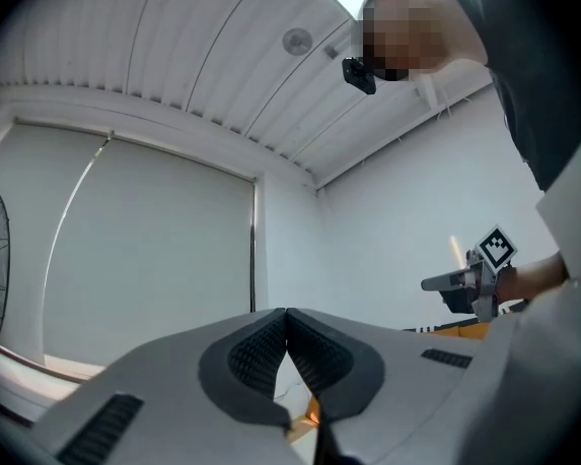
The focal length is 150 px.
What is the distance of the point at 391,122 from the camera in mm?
1468

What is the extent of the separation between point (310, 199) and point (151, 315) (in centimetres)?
223.9

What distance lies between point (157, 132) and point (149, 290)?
1429 millimetres

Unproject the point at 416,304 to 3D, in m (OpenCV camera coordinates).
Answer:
(1.235, 0.694, 1.178)

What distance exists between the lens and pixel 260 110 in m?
1.335

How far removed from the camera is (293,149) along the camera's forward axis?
1877 mm

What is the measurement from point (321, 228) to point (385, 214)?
87.3 centimetres

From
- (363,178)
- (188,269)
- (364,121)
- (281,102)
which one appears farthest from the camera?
(363,178)

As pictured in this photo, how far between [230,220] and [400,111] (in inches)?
92.76

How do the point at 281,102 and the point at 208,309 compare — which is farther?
the point at 281,102

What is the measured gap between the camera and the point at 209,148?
1366mm

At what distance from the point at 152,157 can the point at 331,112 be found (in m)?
1.901

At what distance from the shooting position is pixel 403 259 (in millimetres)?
1386

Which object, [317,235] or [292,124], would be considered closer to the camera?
[292,124]

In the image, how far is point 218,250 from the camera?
129.6 centimetres

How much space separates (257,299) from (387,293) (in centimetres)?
135.2

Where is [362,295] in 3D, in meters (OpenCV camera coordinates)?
(0.840, 0.735, 1.615)

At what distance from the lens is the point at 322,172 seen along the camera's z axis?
2.245m

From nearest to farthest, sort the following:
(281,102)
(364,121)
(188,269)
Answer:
(188,269) → (281,102) → (364,121)

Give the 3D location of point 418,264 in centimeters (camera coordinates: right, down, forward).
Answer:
(127.4, 31.4, 126.1)

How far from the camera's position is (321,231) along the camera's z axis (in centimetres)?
214.4

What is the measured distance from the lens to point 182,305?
93.4cm

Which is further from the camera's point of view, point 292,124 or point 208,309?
point 292,124
